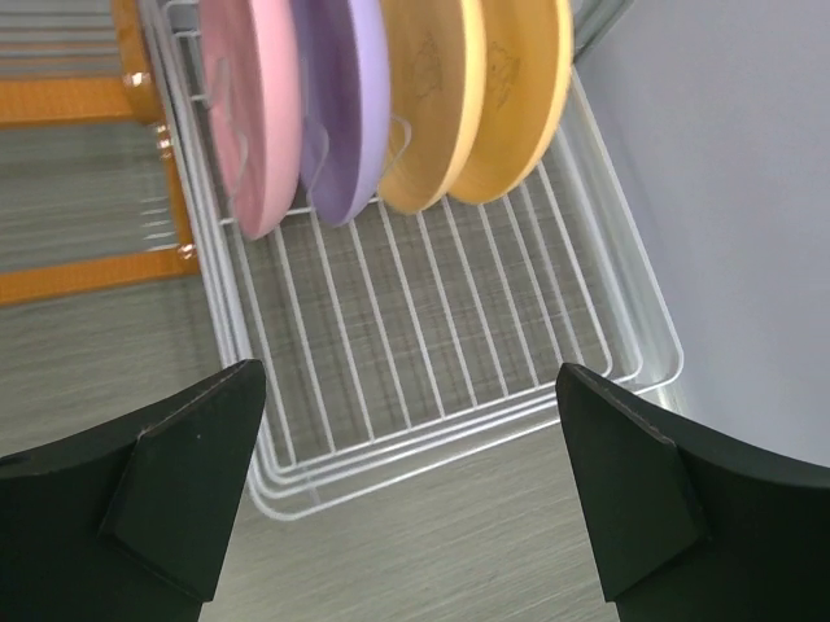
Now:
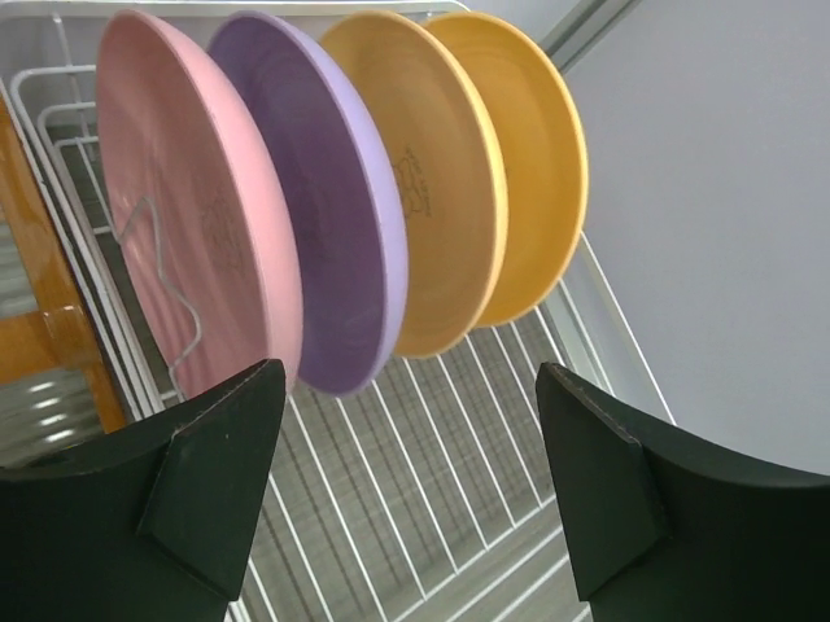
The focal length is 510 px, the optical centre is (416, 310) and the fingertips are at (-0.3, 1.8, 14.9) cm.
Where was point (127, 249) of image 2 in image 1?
[212, 113]
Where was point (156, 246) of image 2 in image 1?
[227, 96]
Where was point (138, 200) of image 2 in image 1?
[220, 60]
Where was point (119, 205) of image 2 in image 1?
[210, 70]
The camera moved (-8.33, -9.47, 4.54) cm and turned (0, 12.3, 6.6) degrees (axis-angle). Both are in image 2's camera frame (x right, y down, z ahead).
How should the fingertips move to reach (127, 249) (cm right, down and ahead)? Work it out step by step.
Same point in image 1: (212, 113)
Lens distortion: small
With the camera's turn undone = (212, 113) rotated by (0, -12.3, -6.6) degrees = (45, 123)
Parallax in y = 123 − 249 = -126 px
Pixels from centre = 123 − 310 = -187 px
Depth = (focal length × move down − pixels from centre × move ahead) / parallax = (510 × (-9.47) − (-187) × 4.54) / (-126) = (-4829.7 − (-848.98)) / (-126) = -3980.72 / (-126) = 31.6 cm
Right of the camera ≈ -18.1 cm
Down from the camera ≈ -3.8 cm
Offset = (right, down, depth) − fingertips = (-18.1, -3.8, 31.6) − (-0.3, 1.8, 14.9) = (-17.8, -5.6, 16.7) cm
Would the fingertips close on that exact spot? no
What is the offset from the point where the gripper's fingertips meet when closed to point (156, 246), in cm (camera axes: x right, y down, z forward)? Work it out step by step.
Same point in image 1: (227, 96)
Lens distortion: small
With the camera's turn undone = (227, 96) rotated by (0, -12.3, -6.6) degrees = (62, 103)
Parallax in y = 103 − 246 = -143 px
Pixels from centre = 103 − 310 = -207 px
Depth = (focal length × move down − pixels from centre × move ahead) / parallax = (510 × (-9.47) − (-207) × 4.54) / (-143) = (-4829.7 − (-939.78)) / (-143) = -3889.92 / (-143) = 27.2 cm
Right of the camera = (x − centre x) × depth / focal length = (156 − 416) × 27.2 / 510 = -13.9 cm
Down from the camera = (y − centre y) × depth / focal length = (246 − 310) × 27.2 / 510 = -3.4 cm
Offset = (right, down, depth) − fingertips = (-13.9, -3.4, 27.2) − (-0.3, 1.8, 14.9) = (-13.6, -5.2, 12.3) cm
Would the fingertips close on that exact spot? no
